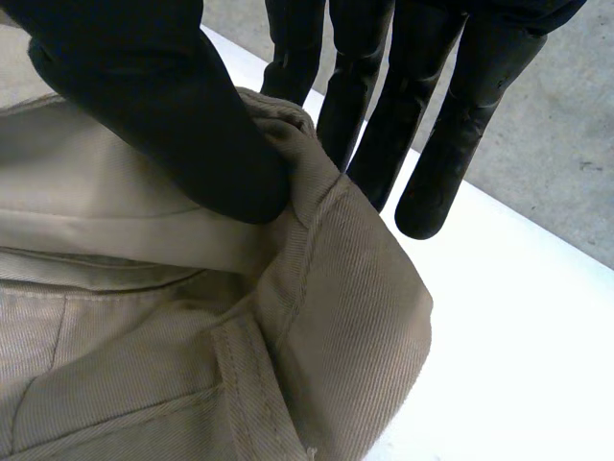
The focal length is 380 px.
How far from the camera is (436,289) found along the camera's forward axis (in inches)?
11.49

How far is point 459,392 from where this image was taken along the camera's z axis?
0.694ft

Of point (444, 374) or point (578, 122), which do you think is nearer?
point (444, 374)

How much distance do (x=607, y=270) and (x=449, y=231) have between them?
0.342 metres

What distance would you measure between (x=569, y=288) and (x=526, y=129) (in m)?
0.254

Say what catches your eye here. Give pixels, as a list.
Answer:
- shorts (317, 318)

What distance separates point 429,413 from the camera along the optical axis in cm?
19.1

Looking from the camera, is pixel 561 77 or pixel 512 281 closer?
pixel 512 281

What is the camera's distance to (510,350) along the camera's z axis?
0.269 meters

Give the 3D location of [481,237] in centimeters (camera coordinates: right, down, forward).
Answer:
(20.2, 1.2, 43.0)

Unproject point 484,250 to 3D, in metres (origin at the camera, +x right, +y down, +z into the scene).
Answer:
(0.192, 0.024, 0.402)

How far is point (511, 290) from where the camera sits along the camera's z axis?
0.352 metres

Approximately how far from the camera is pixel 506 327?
11.47 inches

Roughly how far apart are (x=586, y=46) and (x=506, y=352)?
46.3 cm

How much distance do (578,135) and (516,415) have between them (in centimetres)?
47.6

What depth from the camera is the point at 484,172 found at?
0.601 metres

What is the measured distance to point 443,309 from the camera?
274 millimetres

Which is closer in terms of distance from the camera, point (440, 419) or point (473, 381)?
point (440, 419)
